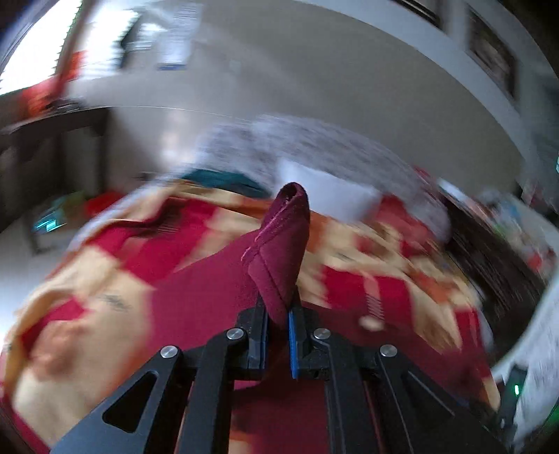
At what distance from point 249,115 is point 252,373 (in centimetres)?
121.9

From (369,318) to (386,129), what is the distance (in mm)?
1114

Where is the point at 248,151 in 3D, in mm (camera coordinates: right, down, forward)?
(-126, -348, 842)

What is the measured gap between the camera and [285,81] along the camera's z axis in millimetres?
946

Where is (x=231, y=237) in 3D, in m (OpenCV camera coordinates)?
(-0.089, 0.005, 0.400)

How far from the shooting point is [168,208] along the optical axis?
0.446m

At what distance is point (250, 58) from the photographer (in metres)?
0.888

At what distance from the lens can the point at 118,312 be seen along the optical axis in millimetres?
230

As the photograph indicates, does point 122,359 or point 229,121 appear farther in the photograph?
point 229,121

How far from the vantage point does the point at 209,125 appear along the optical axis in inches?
42.54

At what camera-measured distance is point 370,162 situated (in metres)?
0.856

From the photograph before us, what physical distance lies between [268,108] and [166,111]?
2.124 feet

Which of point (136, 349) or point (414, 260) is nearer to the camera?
point (136, 349)

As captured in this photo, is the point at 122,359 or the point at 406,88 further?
the point at 406,88

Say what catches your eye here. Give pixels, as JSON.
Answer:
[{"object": "dark wooden table", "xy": [52, 140]}]

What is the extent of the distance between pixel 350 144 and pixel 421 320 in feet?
2.448

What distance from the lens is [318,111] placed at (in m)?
1.019

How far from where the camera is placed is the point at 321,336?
7.5cm
